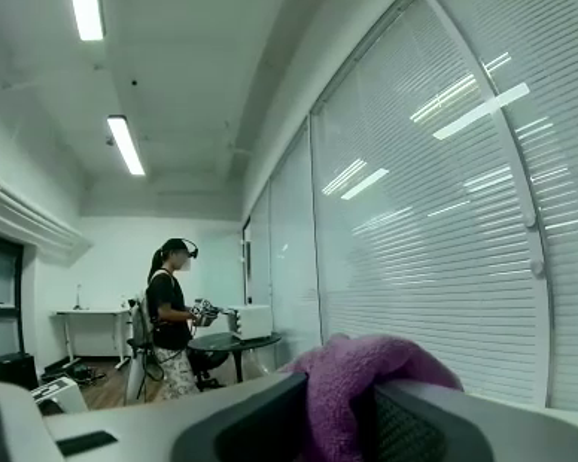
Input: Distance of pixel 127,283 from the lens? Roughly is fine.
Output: Approximately 345 cm.
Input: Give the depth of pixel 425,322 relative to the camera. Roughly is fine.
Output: Its depth is about 60 cm.
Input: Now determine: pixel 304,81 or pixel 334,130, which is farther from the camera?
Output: Pixel 304,81 sits farther back.
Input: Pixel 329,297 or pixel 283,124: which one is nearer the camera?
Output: pixel 329,297
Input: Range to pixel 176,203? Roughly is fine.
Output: The depth is 412 cm.
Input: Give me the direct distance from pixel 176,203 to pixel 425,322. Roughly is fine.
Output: Approximately 441 cm.
